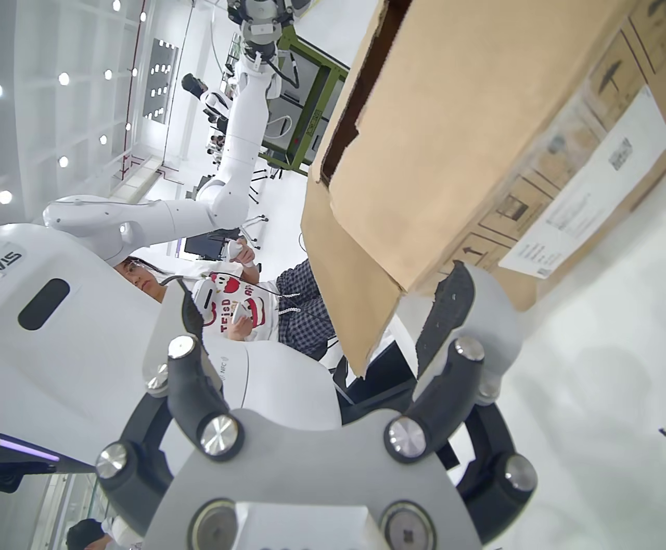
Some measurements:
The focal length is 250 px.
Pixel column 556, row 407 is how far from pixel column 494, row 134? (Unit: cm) ~23.6 cm
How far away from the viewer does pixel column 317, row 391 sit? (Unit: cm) ~44.0 cm
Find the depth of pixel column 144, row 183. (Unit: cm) ~531.5 cm
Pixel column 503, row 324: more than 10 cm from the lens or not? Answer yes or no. No
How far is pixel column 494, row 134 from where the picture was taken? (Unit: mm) ~126 mm
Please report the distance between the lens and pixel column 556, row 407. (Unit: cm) ~19.9 cm
